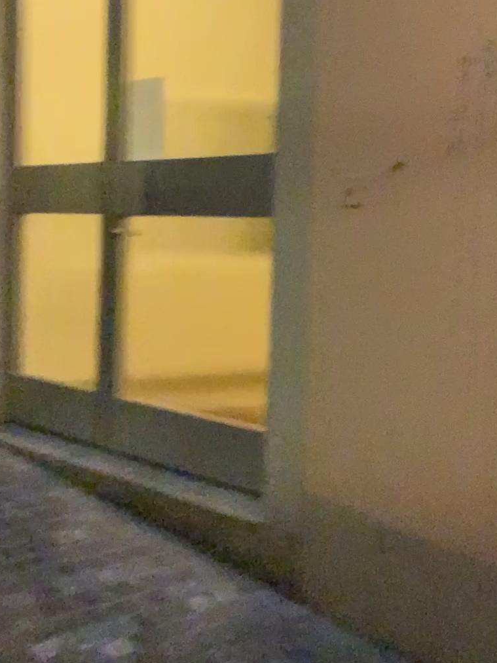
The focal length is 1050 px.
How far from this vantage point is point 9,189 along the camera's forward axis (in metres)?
4.48

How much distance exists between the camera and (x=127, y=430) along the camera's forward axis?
393 cm

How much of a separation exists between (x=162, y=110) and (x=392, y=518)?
1804mm

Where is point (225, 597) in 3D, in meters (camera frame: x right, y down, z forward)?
(-0.06, 0.75, 2.99)

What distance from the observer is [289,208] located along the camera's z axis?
288 cm

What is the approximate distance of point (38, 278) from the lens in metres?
4.72

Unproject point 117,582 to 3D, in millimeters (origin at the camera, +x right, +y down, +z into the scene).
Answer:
(-369, 708, 3010)

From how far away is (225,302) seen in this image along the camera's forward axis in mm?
3537

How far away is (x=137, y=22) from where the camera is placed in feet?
12.7

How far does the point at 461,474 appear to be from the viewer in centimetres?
257

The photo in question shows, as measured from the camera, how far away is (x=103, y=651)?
8.60 ft

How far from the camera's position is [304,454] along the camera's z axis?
2907 mm

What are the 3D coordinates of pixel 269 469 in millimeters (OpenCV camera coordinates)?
(60, 381, 2924)
